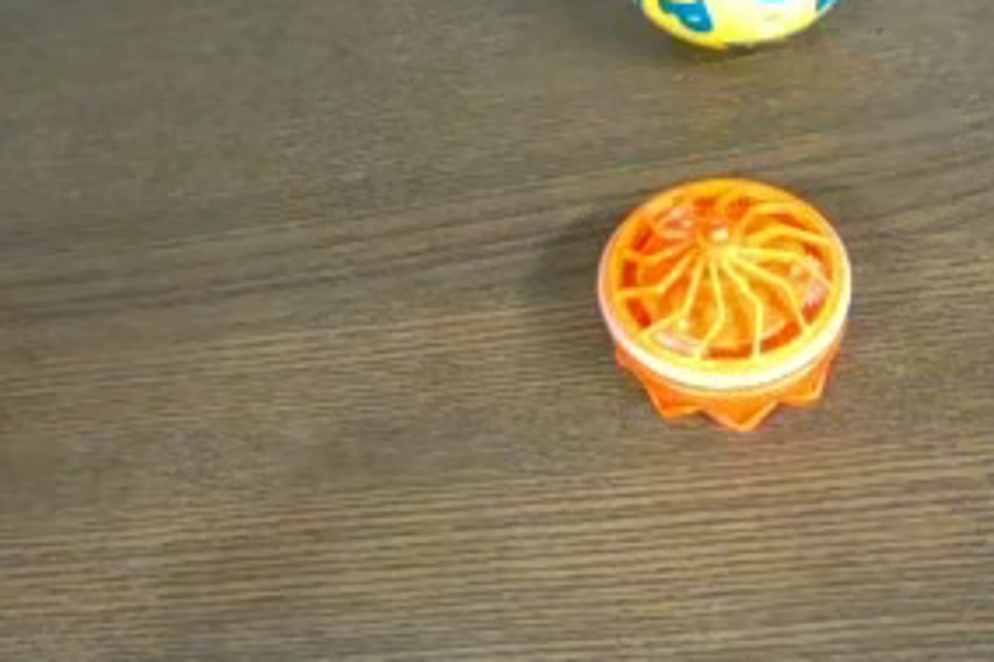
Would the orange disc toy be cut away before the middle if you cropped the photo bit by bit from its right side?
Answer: Yes.
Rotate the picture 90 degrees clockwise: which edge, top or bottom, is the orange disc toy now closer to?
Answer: Bottom.
